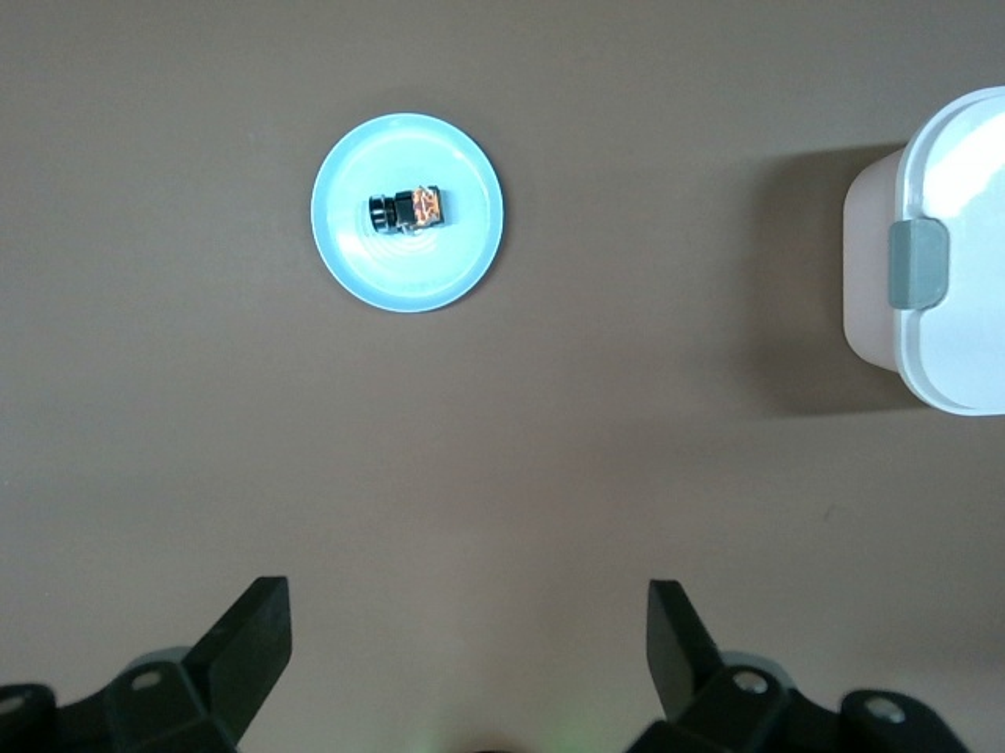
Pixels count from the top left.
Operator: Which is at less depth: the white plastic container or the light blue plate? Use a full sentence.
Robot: When the white plastic container and the light blue plate are compared by distance to the camera, the closer is the white plastic container.
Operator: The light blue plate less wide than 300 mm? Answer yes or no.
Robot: yes
